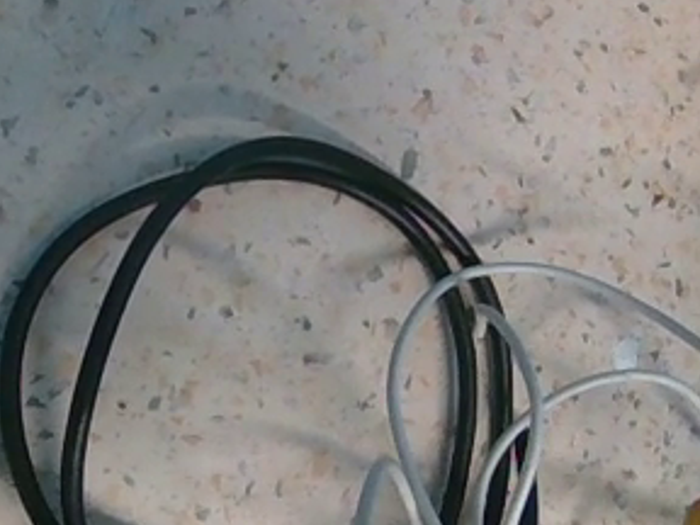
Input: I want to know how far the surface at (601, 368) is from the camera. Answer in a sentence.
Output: The camera is 19.4 centimeters from the surface at (601, 368).
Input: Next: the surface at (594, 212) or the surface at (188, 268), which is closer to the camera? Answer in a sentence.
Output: The surface at (188, 268) sits closer.
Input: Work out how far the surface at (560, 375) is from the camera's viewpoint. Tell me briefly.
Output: Looks like 18.8 centimeters.
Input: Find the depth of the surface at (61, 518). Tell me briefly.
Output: 13.4 centimeters.
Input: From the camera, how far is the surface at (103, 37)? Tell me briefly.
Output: Close to 13.4 centimeters.
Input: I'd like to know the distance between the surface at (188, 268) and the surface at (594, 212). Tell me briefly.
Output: Around 8.6 centimeters.
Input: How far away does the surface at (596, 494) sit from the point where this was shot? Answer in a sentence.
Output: The camera is 19.4 centimeters from the surface at (596, 494).
